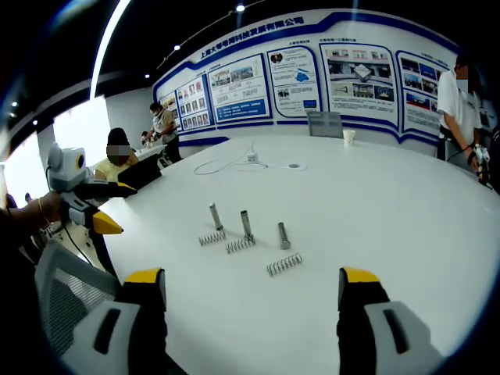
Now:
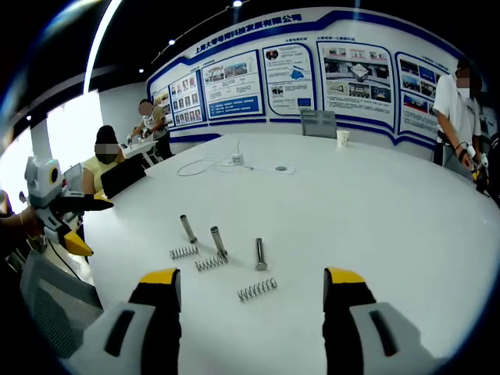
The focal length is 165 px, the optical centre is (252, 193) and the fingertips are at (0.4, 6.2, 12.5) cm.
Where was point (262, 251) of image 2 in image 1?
[285, 232]
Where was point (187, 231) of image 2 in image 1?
[214, 219]
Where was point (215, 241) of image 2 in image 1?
[243, 224]
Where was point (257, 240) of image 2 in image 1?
[280, 224]
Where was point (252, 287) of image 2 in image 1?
[280, 262]
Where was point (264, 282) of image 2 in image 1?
[290, 257]
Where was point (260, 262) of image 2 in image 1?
[284, 241]
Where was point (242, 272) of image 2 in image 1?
[268, 251]
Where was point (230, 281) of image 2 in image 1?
[257, 259]
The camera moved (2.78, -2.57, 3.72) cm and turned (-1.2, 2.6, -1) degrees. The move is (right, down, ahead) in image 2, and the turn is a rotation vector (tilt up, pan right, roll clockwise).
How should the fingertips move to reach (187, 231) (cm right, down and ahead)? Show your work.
In image 1: (214, 219)
Lens distortion: too large to triangulate
Depth by eye ≈ 26.9 cm
Right of the camera ≈ -11.6 cm
Down from the camera ≈ 6.8 cm
From the fingertips = (right, down, depth) - fingertips = (-11.6, 6.8, 26.9) - (0.4, 6.2, 12.5) = (-12.0, 0.6, 14.4) cm
Between the fingers? no
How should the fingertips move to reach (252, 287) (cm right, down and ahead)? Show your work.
In image 1: (280, 262)
Lens distortion: too large to triangulate
Depth by eye ≈ 19.6 cm
Right of the camera ≈ 0.0 cm
Down from the camera ≈ 12.8 cm
From the fingertips = (right, down, depth) - fingertips = (0.0, 12.8, 19.6) - (0.4, 6.2, 12.5) = (-0.4, 6.6, 7.1) cm
Between the fingers? no
